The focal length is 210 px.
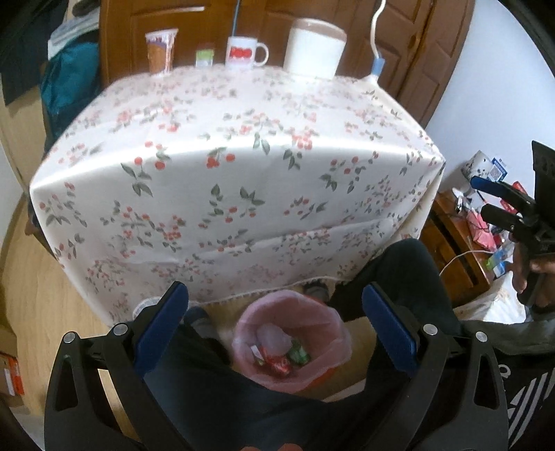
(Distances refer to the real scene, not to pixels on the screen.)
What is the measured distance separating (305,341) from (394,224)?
50.1 centimetres

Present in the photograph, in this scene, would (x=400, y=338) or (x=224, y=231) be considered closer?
(x=400, y=338)

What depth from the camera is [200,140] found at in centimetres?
21.4

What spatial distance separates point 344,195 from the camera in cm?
35.2

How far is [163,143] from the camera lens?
0.667ft

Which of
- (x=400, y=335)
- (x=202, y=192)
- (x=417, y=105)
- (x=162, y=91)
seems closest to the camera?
(x=400, y=335)

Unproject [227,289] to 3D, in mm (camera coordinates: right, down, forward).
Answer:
(-129, 164, 544)

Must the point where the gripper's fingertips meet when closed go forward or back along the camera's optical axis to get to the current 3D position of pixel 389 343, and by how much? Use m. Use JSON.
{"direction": "back", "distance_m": 0.053}

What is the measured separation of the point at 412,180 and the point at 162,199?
0.462 m

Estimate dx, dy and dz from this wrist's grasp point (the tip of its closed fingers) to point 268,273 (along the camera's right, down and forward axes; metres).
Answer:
(-0.016, 0.079, 0.397)

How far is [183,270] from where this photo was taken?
39.4cm

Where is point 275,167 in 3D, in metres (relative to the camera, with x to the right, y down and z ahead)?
(0.000, -0.076, 0.259)

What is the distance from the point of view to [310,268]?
584 millimetres

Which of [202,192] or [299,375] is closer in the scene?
[202,192]

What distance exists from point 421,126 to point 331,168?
118.5 centimetres

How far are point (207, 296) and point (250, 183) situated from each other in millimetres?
401

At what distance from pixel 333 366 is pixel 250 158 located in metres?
0.565

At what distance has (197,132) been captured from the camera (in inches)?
8.82

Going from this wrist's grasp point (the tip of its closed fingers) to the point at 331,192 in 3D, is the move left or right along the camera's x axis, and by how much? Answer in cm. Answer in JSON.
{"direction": "right", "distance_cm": 9.2}

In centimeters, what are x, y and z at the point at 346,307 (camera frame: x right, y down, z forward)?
(22.4, 25.3, 61.9)

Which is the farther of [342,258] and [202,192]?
[342,258]

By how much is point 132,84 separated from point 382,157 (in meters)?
0.580

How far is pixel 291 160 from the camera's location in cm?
25.7

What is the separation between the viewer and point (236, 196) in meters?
0.281

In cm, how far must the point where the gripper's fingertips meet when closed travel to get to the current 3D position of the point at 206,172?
16.3

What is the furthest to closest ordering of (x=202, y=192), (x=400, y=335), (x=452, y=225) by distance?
(x=452, y=225), (x=202, y=192), (x=400, y=335)

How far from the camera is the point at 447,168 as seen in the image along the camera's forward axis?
0.962m
